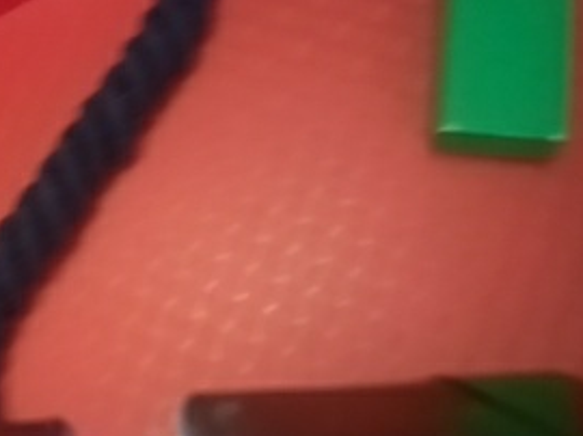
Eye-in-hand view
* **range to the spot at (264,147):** 20 centimetres.
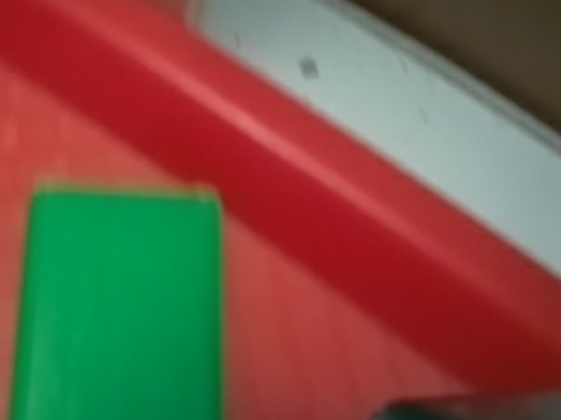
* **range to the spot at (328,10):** 14 centimetres.
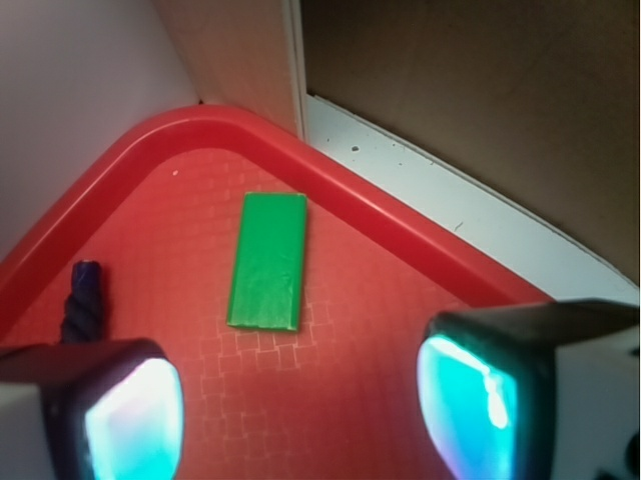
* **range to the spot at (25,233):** 16 centimetres.
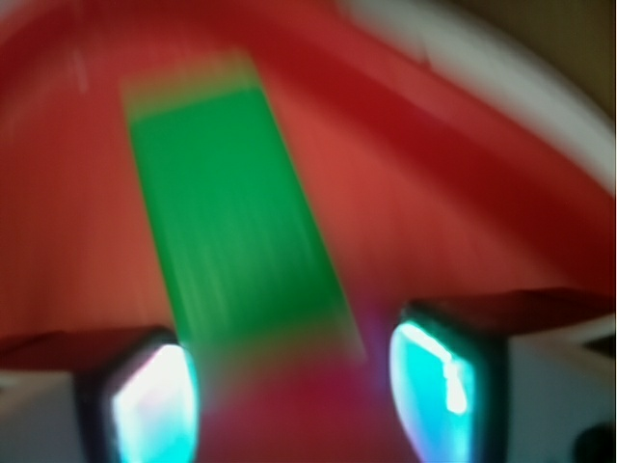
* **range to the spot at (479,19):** 10 centimetres.
